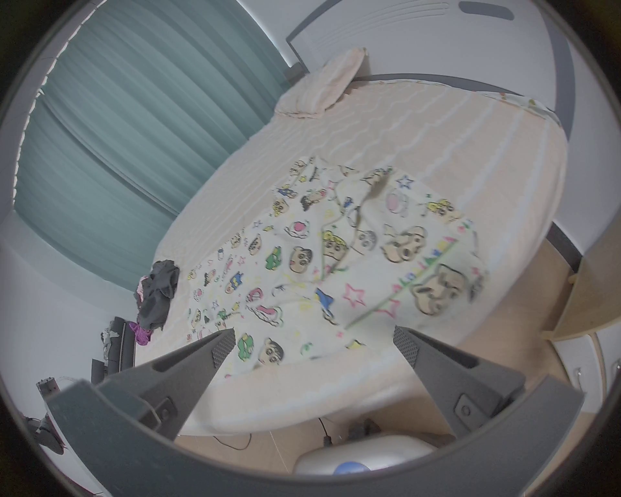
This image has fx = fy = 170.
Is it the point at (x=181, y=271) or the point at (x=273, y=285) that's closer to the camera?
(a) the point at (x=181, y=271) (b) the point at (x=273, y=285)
(b)
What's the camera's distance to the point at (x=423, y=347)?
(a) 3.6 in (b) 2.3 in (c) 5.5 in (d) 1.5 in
(b)
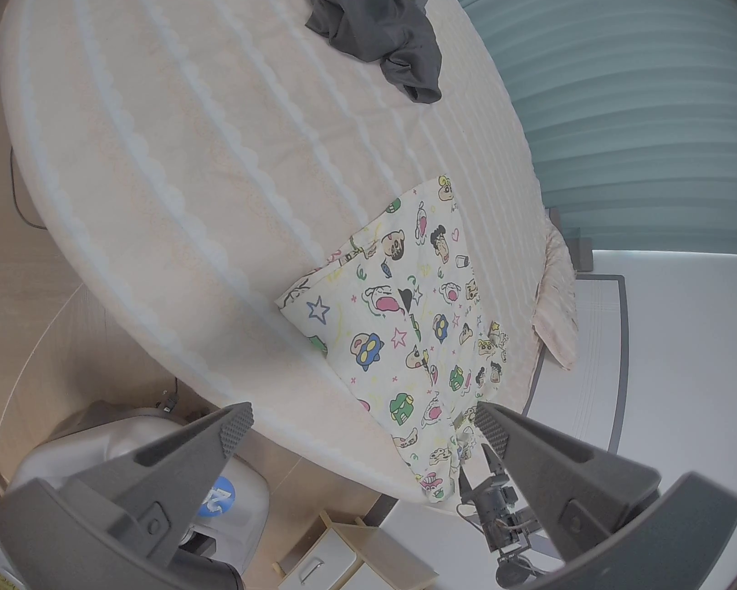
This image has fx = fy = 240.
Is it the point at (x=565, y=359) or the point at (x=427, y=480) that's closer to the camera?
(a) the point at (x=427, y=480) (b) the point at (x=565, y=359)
(a)
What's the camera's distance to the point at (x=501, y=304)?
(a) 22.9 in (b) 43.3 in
(a)
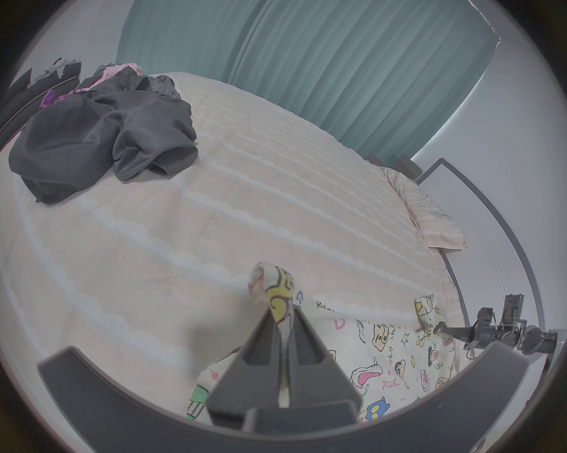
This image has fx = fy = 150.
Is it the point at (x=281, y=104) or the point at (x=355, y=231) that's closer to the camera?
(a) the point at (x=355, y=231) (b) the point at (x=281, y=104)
(a)
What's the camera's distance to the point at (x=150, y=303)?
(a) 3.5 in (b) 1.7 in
(a)
